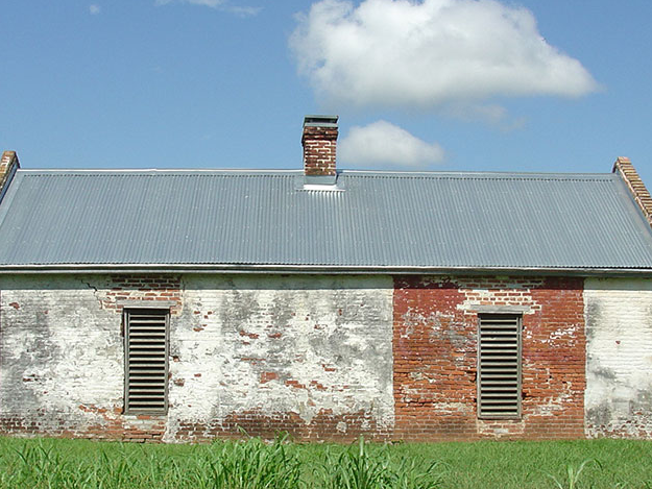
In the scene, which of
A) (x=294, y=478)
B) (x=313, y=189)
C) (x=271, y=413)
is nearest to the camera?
(x=294, y=478)

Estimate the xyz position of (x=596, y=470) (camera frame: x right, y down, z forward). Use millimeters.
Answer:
(3788, 3182, 11840)

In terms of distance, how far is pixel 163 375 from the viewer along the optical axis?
15164mm

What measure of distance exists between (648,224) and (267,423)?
28.3 feet

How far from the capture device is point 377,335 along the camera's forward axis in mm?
15300

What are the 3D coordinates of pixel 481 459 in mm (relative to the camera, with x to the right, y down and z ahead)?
(2381, 3303, 12861)

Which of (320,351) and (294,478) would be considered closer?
(294,478)

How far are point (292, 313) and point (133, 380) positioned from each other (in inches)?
126

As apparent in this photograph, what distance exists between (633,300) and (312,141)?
23.9 ft

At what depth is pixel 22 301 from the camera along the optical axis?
15224mm

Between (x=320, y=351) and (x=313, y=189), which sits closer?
(x=320, y=351)

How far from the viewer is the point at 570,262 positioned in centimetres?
1581

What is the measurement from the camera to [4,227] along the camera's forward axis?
16.2 m

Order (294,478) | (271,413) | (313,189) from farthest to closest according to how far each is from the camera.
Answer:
(313,189) > (271,413) > (294,478)

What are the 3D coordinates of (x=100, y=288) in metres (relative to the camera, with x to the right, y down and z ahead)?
(-4.22, 0.82, 15.31)

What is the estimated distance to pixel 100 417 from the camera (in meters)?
15.0

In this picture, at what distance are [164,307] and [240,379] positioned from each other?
6.37ft

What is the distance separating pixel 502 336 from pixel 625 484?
6.82 metres

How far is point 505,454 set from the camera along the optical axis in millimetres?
13527

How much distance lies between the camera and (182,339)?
1515 cm

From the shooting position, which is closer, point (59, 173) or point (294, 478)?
point (294, 478)

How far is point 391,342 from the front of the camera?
50.1 feet

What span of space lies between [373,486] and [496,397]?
828cm
